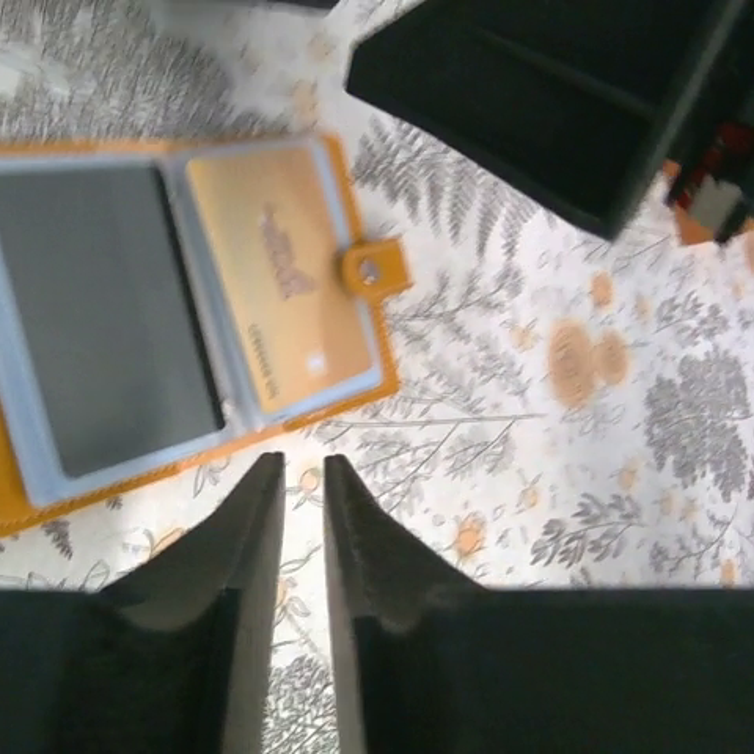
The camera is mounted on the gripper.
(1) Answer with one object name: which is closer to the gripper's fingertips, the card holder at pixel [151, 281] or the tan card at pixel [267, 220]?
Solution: card holder
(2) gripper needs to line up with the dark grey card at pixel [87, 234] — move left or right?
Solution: left
